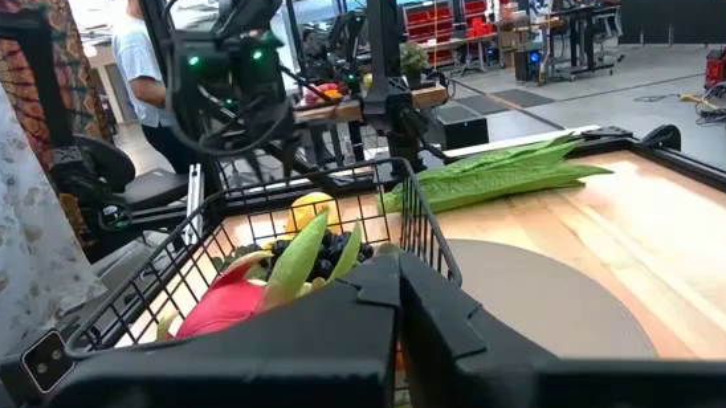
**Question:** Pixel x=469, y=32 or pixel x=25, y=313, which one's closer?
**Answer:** pixel x=25, y=313

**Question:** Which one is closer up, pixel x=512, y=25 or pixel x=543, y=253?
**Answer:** pixel x=543, y=253

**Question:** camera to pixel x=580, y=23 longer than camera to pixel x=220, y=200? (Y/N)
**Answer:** Y

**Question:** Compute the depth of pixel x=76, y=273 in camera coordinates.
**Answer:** 2.1 m

